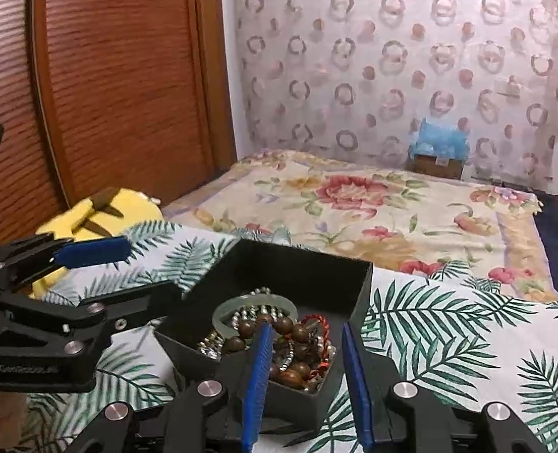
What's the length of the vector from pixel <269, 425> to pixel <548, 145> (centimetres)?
213.2 cm.
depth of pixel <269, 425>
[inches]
7.3 in.
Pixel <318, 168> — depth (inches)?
53.3 in.
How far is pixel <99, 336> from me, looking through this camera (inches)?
4.0 in.
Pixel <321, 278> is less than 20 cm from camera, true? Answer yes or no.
No.
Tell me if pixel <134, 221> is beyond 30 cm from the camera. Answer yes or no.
Yes.
